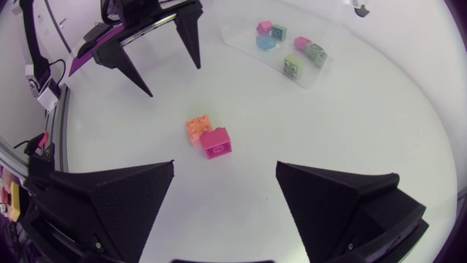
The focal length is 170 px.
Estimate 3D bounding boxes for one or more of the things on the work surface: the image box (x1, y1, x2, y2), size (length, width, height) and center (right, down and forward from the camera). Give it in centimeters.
1. magenta toy brick: [200, 128, 232, 159]; [3.1, 2.1, 3.2]; [-2.1, 1.5, 19.9] cm

